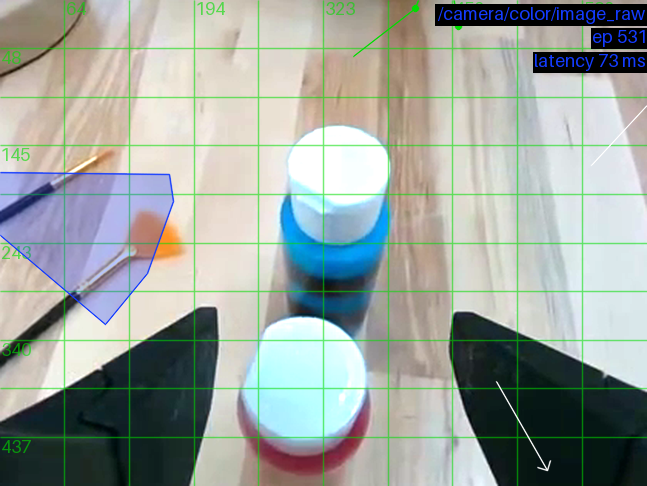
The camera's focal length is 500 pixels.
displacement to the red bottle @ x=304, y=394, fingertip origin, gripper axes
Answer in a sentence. The red bottle @ x=304, y=394 is 0.008 m to the left, 0.010 m down and 0.009 m back.
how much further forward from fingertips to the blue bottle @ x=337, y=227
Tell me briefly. Something like 0.032 m.
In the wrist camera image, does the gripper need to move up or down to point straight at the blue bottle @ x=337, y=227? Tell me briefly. Up, toward the blue bottle @ x=337, y=227.
